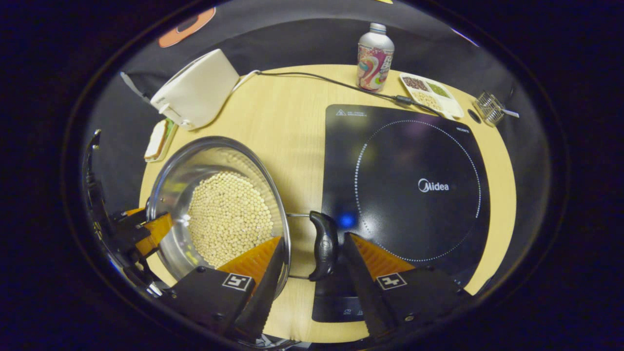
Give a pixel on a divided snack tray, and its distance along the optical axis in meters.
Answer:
(431,95), 0.244 meters

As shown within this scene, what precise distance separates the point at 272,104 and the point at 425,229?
0.37 meters

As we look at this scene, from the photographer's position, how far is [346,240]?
5.79 inches

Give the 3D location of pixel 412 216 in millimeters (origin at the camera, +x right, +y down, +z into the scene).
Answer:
(116, 49, 152)

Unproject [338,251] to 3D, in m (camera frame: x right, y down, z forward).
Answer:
(0.025, 0.083, 0.144)

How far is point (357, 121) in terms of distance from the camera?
20.1cm

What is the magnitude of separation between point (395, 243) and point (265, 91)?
1.379 feet

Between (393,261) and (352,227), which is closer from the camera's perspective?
(393,261)

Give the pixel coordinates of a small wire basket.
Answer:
(489,108)

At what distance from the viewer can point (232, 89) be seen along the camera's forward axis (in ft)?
1.06

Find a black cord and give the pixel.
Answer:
[403, 100]

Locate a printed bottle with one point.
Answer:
(374, 57)

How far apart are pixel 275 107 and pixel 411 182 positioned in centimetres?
29.1

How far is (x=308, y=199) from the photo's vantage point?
223 mm

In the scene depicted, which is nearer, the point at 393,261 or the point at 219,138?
the point at 393,261

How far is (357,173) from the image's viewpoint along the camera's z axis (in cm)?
18.0

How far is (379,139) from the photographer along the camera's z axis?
0.19 m

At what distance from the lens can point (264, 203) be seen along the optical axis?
0.668 ft

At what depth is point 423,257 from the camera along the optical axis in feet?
0.43

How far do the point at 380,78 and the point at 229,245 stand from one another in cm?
42.7
